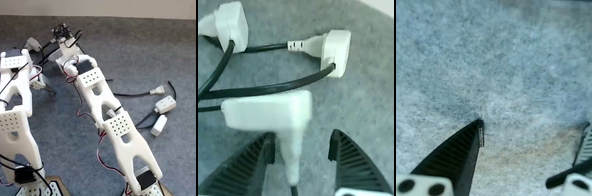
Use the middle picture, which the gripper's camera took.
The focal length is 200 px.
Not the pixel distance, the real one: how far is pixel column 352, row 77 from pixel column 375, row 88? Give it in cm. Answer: 2.4 centimeters.
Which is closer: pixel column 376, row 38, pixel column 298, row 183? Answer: Pixel column 298, row 183.
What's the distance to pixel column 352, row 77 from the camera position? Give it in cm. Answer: 19.5 centimeters.
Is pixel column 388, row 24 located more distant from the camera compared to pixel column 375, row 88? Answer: Yes.
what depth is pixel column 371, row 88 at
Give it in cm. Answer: 19.3 centimeters.
